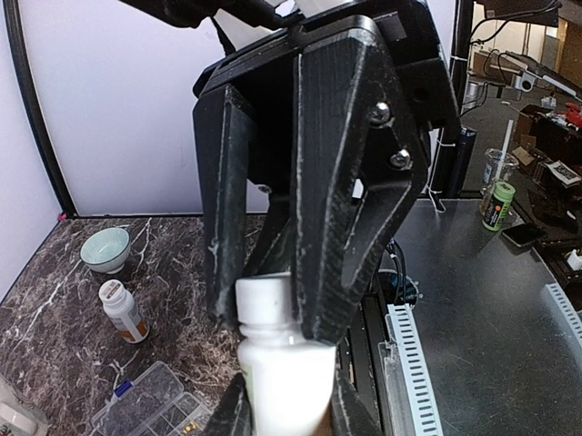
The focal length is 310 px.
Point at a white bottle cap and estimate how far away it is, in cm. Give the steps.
Location: (264, 295)
Endpoints: (262, 276), (266, 324)
Apparent size = sqrt((266 - 262)^2 + (324 - 276)^2) = 48 px
Actual size: about 1.2 cm
Depth = focal length * actual size / apparent size = 310 * 1.2 / 48 = 7.8 cm
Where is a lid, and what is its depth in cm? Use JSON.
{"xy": [504, 191], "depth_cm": 56.9}
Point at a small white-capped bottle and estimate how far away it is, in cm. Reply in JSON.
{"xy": [120, 306], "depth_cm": 39.0}
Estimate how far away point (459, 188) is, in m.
0.721
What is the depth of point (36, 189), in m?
0.647
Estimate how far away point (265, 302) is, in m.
0.075
